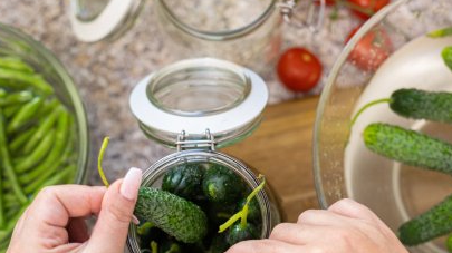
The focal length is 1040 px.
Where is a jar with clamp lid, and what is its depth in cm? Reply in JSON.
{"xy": [196, 178], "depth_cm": 69.7}
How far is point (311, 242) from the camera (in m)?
0.626
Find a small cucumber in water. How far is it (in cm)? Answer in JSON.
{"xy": [451, 108], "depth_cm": 79.4}
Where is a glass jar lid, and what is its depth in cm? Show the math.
Pixel: (199, 103)
Opposite edges: (130, 107), (267, 98)
Apparent span = √((267 - 130)² + (107 - 98)²) = 137 px
Physical span ≈ 9.6 cm
Distance = focal length · physical span / apparent span = 1040 · 9.6 / 137 = 72.9 cm
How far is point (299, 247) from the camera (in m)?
0.624
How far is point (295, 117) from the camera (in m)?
0.848
